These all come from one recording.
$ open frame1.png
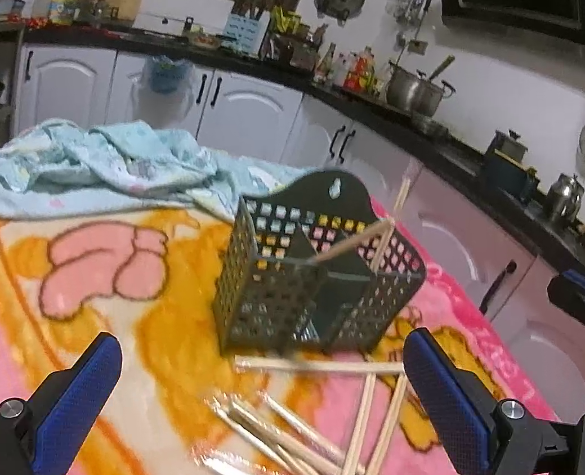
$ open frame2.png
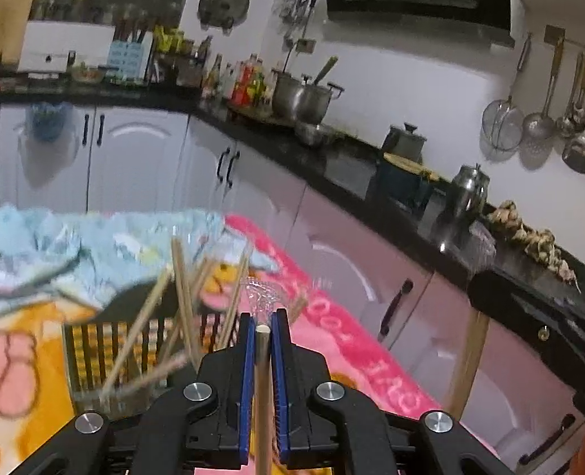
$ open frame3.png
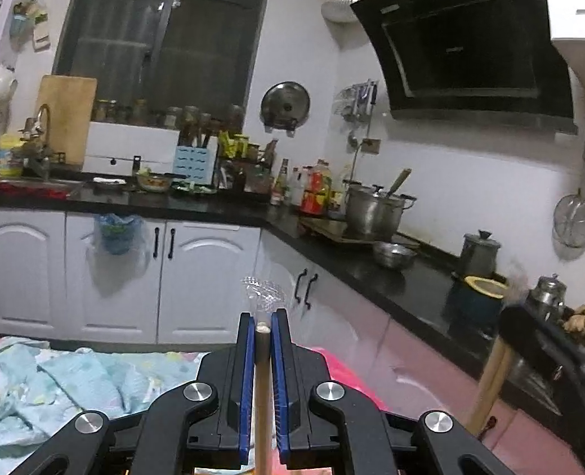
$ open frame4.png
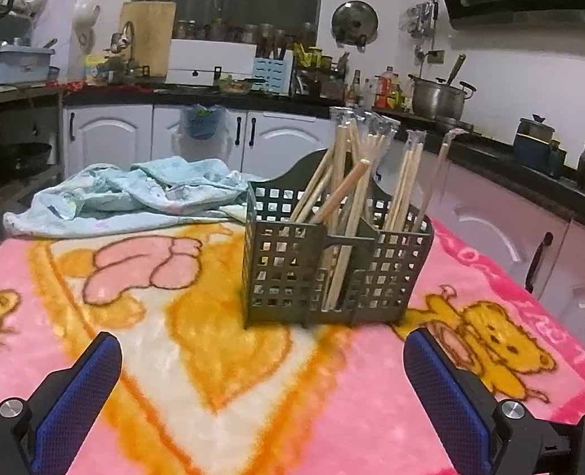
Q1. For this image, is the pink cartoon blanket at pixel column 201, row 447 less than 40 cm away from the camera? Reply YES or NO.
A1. YES

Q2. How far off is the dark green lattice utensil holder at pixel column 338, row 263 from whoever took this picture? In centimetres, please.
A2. 33.1 cm

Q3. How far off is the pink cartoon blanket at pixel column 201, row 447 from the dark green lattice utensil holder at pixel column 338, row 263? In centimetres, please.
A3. 20.6 cm

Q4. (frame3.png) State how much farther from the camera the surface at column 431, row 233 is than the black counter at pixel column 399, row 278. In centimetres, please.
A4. 42.5 cm

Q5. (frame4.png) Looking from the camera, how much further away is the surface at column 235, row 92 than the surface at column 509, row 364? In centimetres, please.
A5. 137.2 cm

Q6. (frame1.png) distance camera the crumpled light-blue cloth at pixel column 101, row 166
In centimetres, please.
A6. 43.0 cm

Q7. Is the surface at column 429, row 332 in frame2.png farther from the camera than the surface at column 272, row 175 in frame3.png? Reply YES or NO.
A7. NO

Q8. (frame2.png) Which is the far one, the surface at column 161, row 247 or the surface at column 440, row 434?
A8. the surface at column 161, row 247

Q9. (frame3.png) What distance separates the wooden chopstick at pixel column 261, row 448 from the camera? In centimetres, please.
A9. 12.1 cm

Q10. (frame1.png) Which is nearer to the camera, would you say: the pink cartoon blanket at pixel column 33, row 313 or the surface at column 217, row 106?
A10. the pink cartoon blanket at pixel column 33, row 313

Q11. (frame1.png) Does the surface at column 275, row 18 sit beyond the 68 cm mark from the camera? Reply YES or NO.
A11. YES

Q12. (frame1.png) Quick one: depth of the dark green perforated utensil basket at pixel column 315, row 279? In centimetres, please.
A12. 27.7 cm

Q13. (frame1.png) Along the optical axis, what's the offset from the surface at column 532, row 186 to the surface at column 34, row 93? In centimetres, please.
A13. 34.7 cm

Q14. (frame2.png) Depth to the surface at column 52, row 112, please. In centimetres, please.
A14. 99.0 cm

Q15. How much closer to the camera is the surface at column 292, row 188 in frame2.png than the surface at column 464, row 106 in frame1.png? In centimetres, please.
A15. 43.4 cm

